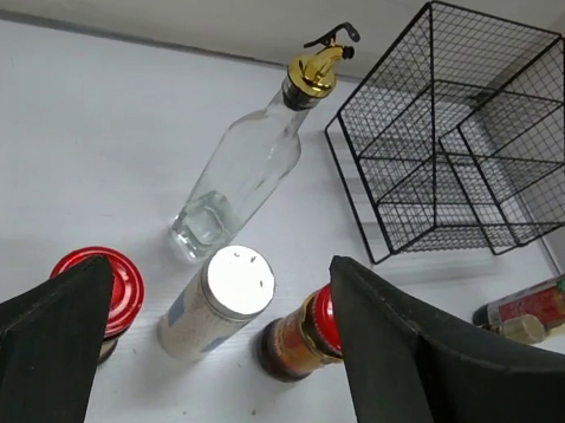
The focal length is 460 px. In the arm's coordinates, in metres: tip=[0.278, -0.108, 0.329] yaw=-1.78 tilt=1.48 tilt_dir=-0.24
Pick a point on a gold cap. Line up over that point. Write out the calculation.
Gold cap: pixel (310, 71)
Where the gripper would land: (97, 421)
Gap right in the picture ≈ 0.076 m
Gap up in the picture ≈ 0.180 m
Picture right, in the arm's axes = (cos(yaw), sin(yaw)) = (cos(-1.78), sin(-1.78)) = (-0.208, -0.978)
Picture up, in the arm's axes = (-sin(yaw), cos(yaw)) = (0.978, -0.208)
Move = gap right · picture right + gap up · picture up = 0.076 · (-0.208, -0.978) + 0.180 · (0.978, -0.208) = (0.160, -0.112) m
Target = tip + move = (0.278, -0.108) + (0.160, -0.112) = (0.438, -0.220) m
Length of the move = √(0.160² + (-0.112)²) = 0.195 m
Already lined up (within 0.02 m)? 0.195 ≥ 0.02, so no
